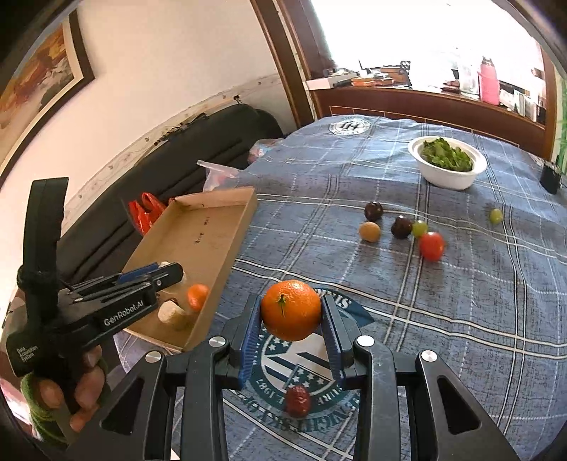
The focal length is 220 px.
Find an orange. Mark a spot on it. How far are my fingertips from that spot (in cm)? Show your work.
Where the fingertips would meet: pixel (290, 304), depth ≈ 12.9 cm
Orange: pixel (291, 309), depth ≈ 10.5 cm
Forward = object depth − fingertip depth = 10.5 − 12.9 = -2.4 cm
Right of the fingertips ≈ 0.0 cm
Down from the fingertips ≈ -0.4 cm
Straight-line distance = √(forward² + right² + down²) = √((-2.4)² + 0.0² + (-0.4)²) = 2.4 cm
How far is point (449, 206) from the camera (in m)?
0.266
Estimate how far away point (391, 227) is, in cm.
26.3
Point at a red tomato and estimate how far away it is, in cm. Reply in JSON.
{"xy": [432, 245], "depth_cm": 21.1}
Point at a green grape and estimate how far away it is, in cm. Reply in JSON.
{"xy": [419, 228], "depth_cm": 24.1}
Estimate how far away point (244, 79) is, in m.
1.225
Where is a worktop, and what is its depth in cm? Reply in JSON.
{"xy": [460, 301], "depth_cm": 17.4}
